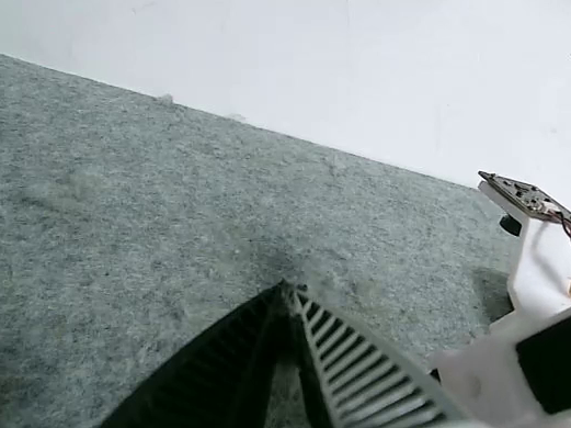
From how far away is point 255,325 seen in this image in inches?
4.45

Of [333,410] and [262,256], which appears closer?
[333,410]

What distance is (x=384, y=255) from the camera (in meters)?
0.364

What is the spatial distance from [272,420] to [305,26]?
1.021 feet

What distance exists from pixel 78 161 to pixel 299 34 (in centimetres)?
20.4

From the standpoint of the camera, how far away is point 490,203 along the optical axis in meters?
0.497

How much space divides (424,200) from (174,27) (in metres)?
0.262

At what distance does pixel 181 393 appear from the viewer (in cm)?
8.8

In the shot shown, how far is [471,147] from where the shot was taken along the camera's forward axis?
0.490m

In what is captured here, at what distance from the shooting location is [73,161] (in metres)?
0.335

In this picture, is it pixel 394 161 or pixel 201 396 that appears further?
pixel 394 161

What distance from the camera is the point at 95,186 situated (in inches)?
12.66

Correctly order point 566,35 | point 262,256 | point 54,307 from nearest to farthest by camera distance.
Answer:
point 54,307, point 262,256, point 566,35

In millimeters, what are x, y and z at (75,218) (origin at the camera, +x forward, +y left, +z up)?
(293, 121, -3)

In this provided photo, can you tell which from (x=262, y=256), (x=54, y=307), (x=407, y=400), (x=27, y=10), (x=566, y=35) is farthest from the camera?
(x=566, y=35)

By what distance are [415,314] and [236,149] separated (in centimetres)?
19.8

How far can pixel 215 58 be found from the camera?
0.425 metres

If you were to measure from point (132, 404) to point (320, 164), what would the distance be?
37.2cm

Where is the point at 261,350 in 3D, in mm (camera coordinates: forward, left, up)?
(104, 5, -29)

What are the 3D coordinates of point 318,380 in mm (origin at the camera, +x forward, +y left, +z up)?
(93, -6, -32)

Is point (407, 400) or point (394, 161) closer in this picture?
point (407, 400)

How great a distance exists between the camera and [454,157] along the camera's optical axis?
0.496 m

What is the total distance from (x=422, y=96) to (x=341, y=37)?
0.313 ft
